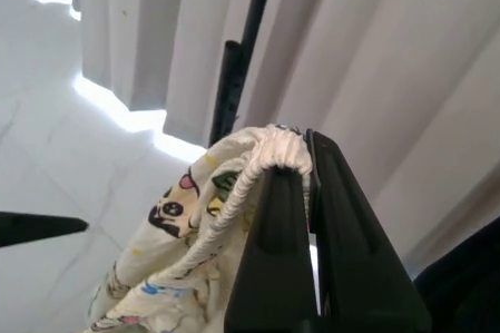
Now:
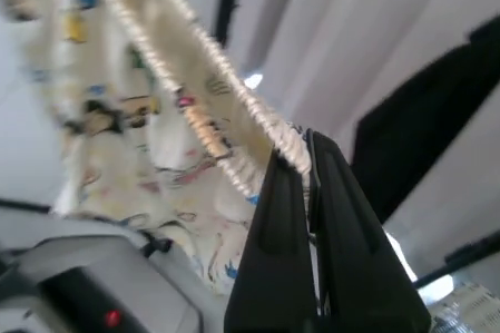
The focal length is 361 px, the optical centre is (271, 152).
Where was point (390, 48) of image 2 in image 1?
[409, 131]
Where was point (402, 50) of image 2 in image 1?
[424, 133]
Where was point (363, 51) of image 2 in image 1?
[378, 135]
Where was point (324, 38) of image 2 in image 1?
[330, 120]
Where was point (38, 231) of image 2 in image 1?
out of view
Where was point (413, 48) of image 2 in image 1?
[438, 131]
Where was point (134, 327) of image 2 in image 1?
out of view
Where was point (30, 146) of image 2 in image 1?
out of view
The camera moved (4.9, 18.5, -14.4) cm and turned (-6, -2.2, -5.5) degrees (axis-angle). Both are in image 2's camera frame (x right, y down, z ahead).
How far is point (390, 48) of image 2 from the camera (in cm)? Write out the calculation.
Match in image 1: (409, 131)
Lens distortion: small
With the camera's turn undone = (409, 131) rotated by (6, 2.2, 5.5) degrees = (430, 107)
Disparity in y = 107 - 48 = 59 px
Pixels from centre = 107 - 152 = -45 px
Depth = (focal length × move down - pixels from centre × move ahead) / disparity = (361 × 18.5 - (-45) × (-14.4)) / 59 = (6678.5 - 648) / 59 = 6030.5 / 59 = 102.2 cm
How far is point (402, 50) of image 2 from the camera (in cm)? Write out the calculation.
Match in image 1: (424, 133)
Lens distortion: small
With the camera's turn undone = (424, 133) rotated by (6, 2.2, 5.5) degrees = (445, 110)
Disparity in y = 110 - 50 = 60 px
Pixels from centre = 110 - 152 = -42 px
Depth = (focal length × move down - pixels from centre × move ahead) / disparity = (361 × 18.5 - (-42) × (-14.4)) / 60 = (6678.5 - 604.8) / 60 = 6073.7 / 60 = 101.2 cm
